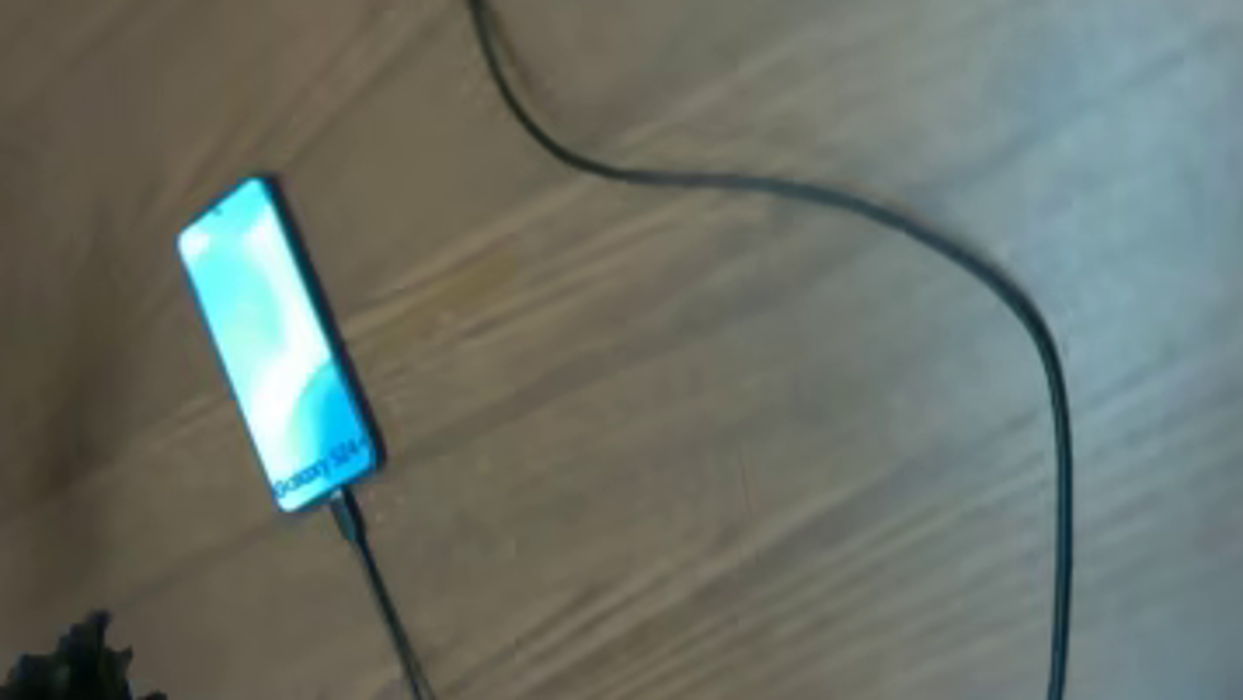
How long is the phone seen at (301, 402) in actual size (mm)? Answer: 159
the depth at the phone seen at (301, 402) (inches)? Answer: 22.0
